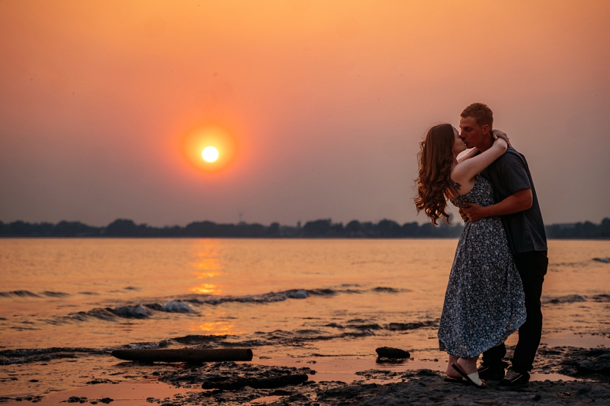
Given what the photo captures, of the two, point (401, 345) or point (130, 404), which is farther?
point (401, 345)

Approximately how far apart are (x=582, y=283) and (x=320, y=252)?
54.6m

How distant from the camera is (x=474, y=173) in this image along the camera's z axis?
16.0 feet

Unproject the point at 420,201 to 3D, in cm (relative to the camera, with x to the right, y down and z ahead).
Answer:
(99, -2, 516)

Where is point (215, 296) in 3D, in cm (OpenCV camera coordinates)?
(-326, 341, 2210)

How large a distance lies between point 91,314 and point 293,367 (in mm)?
10064

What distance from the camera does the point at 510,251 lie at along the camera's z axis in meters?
5.08

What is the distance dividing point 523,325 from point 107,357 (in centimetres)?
618

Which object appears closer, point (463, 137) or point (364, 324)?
point (463, 137)

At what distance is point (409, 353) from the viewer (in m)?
8.37

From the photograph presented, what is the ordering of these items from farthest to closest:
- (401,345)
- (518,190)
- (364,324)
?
(364,324)
(401,345)
(518,190)

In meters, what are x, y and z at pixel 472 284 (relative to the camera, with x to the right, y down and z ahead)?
(1.42, 0.69, 5.11)

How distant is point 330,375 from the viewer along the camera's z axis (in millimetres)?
6698

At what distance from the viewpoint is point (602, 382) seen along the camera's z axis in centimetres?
560

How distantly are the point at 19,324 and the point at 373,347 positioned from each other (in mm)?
9291

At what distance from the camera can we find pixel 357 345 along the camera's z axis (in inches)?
375

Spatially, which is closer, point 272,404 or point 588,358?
point 272,404

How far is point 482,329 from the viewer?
503 centimetres

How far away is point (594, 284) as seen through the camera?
24.2 m

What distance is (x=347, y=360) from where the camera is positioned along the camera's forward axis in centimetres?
795

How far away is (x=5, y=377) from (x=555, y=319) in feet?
33.0

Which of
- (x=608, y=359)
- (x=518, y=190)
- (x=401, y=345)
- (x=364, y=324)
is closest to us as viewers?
(x=518, y=190)

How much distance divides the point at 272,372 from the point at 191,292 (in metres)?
18.2
